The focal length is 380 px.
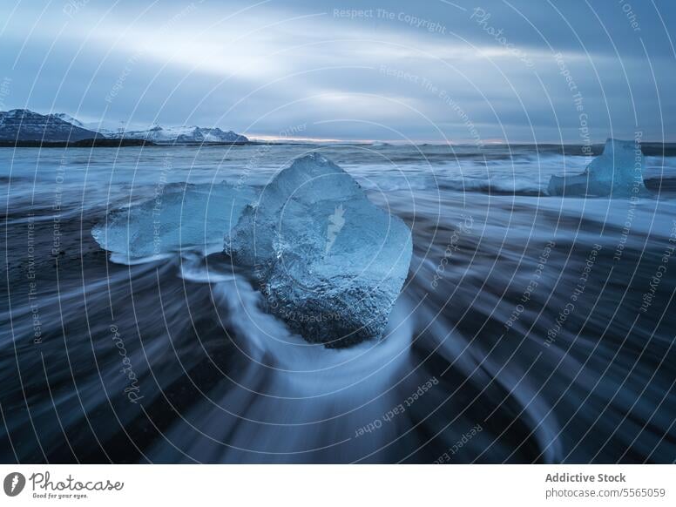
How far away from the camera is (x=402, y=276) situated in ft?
9.86

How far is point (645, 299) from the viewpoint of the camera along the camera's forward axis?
3950mm

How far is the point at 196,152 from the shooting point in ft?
17.8

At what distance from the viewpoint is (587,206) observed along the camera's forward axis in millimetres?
7035

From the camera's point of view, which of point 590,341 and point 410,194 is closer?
point 590,341

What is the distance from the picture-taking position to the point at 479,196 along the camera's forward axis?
7.86 metres

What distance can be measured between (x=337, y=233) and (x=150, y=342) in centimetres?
180

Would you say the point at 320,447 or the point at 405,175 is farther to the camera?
the point at 405,175

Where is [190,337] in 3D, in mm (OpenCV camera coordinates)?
(-1249, 710, 3219)

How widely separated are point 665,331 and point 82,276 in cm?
564

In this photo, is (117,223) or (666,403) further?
(117,223)

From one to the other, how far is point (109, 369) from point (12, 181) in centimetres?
493

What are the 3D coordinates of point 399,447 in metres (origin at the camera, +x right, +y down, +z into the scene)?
(0.39, 1.25, 2.46)

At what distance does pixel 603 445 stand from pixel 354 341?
1.80 meters

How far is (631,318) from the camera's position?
3.64 meters

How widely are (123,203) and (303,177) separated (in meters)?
3.75

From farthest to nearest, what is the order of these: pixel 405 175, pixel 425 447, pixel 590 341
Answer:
pixel 405 175, pixel 590 341, pixel 425 447

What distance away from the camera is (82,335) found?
125 inches

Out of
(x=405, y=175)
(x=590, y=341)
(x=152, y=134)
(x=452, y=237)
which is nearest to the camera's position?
(x=590, y=341)

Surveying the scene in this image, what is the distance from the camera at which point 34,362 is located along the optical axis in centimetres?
292

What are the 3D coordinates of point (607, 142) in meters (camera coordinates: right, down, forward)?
(4.90, -2.02, 6.99)

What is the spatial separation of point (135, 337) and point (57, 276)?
137cm

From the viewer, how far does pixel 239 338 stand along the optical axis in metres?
3.19
